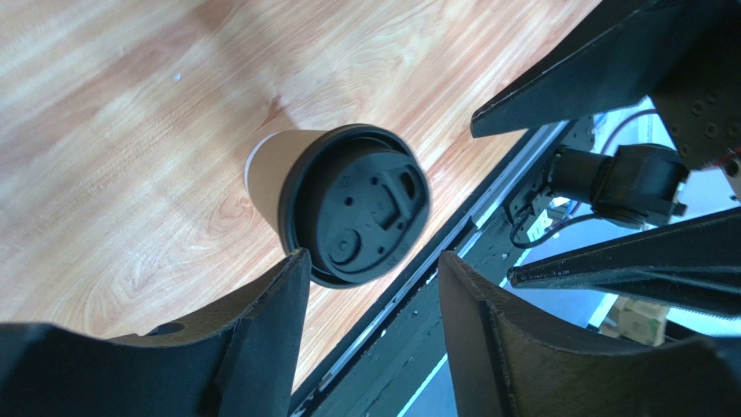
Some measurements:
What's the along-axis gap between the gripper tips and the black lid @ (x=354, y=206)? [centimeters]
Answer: Approximately 3.6 centimeters.
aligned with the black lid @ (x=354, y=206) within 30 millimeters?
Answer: Yes
